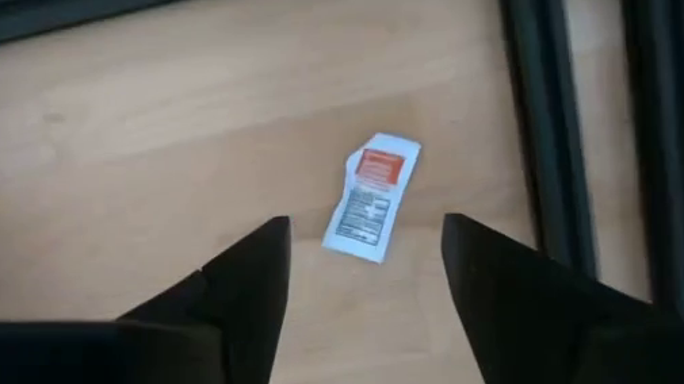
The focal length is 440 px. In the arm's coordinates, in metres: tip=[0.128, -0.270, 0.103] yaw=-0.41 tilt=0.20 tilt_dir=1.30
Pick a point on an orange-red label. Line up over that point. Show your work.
Orange-red label: at (379, 166)
Spot straight below the gripper: (350, 161)
Offset right in the picture: about 0.014 m
Offset up in the picture: about -0.002 m
Picture right, in the arm's axes = (cos(yaw), sin(yaw)) = (cos(-0.41), sin(-0.41)) = (0.917, -0.399)
Picture up, in the arm's axes = (-sin(yaw), cos(yaw)) = (0.399, 0.917)
Move = offset right * picture right + offset up * picture up = 0.014 * (0.917, -0.399) + (-0.002) * (0.399, 0.917) = (0.012, -0.007) m
Goal = tip + move = (0.128, -0.270) + (0.012, -0.007) = (0.140, -0.277) m
Distance to move = sqrt(0.012^2 + (-0.007)^2) = 0.014 m
Lined up before moving (within 0.02 m)? 0.014 < 0.02, so yes
